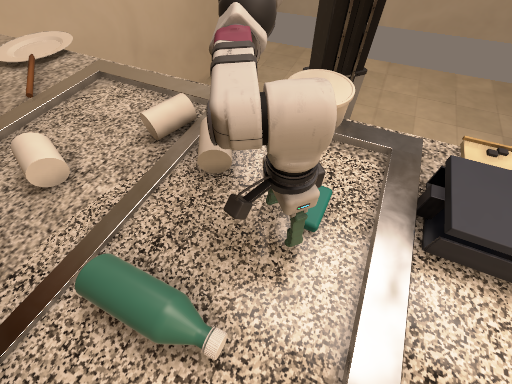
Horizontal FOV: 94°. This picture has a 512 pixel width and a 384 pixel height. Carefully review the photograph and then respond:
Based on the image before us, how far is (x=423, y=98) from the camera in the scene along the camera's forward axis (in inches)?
87.11

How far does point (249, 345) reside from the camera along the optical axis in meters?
0.33

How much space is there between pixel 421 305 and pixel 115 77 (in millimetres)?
948

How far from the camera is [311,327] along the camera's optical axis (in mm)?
339

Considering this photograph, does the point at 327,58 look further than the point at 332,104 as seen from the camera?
Yes

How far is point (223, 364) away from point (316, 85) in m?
0.35

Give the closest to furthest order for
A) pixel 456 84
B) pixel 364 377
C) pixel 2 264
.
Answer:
1. pixel 364 377
2. pixel 2 264
3. pixel 456 84

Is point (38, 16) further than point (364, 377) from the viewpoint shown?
Yes

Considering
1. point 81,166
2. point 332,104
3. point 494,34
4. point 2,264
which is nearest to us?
point 332,104

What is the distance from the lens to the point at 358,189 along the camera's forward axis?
1.575ft

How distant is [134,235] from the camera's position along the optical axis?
43.2 centimetres

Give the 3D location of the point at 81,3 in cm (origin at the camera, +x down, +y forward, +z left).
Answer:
(-102.3, 129.1, 94.7)

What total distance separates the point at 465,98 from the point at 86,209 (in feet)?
9.81

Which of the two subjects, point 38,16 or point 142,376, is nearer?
point 142,376

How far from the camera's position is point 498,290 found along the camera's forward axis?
14.23 inches

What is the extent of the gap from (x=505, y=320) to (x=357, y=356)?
0.23m

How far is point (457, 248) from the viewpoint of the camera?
1.171ft

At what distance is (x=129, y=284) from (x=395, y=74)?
3014mm

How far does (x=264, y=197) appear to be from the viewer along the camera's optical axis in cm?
47.4

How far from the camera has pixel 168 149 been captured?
1.846ft

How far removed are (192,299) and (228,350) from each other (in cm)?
8.9

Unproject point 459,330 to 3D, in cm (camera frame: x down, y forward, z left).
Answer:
(19.3, 33.2, -28.4)

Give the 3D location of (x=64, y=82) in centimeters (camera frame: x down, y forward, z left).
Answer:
(-33.0, 71.8, 57.8)
